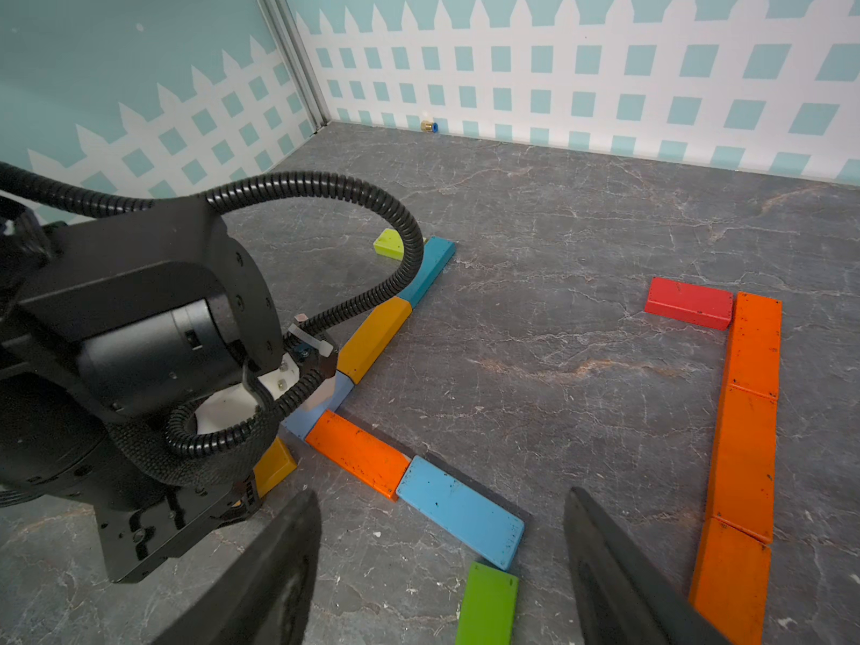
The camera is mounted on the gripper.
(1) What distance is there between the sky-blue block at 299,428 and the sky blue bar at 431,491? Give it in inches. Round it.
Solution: Somewhere around 5 in.
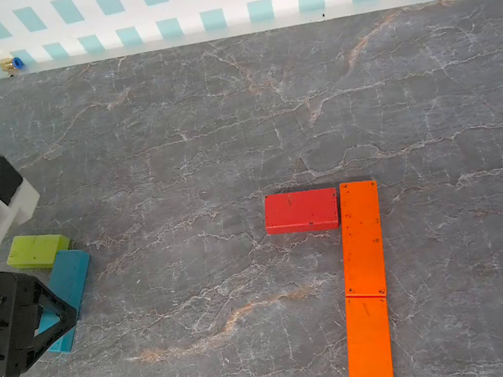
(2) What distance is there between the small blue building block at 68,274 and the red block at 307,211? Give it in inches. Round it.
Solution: Somewhere around 9 in.
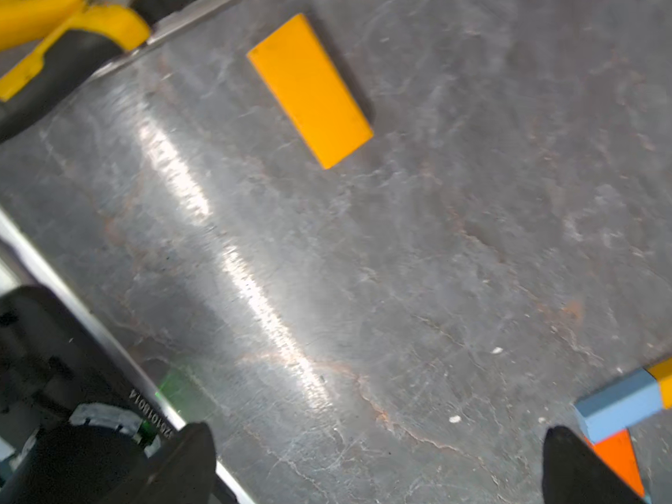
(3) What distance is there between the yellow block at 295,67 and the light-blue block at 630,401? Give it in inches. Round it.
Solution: Somewhere around 12 in.
